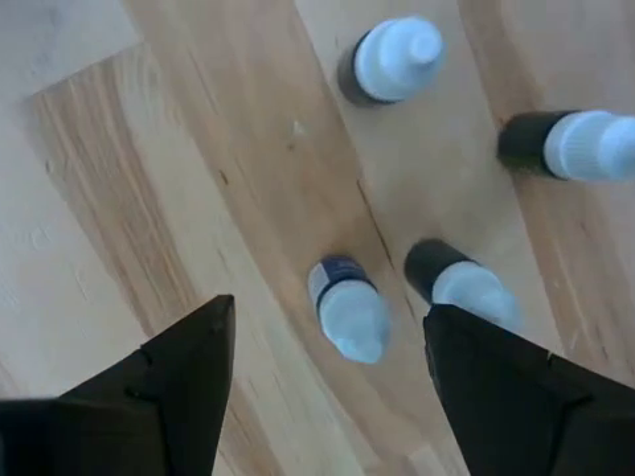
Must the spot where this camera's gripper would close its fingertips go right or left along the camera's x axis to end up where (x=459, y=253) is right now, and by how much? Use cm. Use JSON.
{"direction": "right", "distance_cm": 3.9}

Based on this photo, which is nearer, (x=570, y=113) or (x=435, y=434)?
(x=570, y=113)

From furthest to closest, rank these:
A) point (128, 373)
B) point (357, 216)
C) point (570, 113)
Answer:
point (357, 216), point (570, 113), point (128, 373)

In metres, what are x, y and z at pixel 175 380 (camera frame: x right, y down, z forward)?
(-0.021, 0.021, 0.062)

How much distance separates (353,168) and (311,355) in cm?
6.6

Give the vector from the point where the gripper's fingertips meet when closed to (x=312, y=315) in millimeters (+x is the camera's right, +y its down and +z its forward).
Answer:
(-6, 6, 36)

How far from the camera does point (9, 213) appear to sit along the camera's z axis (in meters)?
0.124

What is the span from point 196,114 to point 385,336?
0.082m

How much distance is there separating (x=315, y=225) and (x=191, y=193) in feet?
0.131

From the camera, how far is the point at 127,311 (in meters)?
0.136

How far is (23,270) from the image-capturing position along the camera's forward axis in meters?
0.129

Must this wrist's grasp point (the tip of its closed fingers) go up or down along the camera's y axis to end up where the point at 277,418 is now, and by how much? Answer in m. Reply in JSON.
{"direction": "down", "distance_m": 0.046}

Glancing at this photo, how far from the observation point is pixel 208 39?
12.0 cm

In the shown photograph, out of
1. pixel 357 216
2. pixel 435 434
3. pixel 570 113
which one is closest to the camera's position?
pixel 570 113

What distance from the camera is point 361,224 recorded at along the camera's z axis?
14.0 centimetres

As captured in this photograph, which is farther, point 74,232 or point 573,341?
point 573,341

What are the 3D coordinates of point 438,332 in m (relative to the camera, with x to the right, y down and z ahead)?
(0.027, 0.021, 0.097)

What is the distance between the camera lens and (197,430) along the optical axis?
0.074m

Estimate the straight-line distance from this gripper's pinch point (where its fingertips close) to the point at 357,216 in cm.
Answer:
4.1

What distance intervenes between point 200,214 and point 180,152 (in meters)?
0.020

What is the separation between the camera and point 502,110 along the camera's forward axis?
0.136 meters

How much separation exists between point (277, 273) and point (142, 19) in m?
0.084

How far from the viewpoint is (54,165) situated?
12.3 centimetres

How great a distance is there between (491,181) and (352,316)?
0.234 ft

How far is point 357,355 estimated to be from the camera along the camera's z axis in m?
0.100

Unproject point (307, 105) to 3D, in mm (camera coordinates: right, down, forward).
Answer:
(-3, -40, 128)

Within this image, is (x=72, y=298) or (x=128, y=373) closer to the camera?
(x=128, y=373)
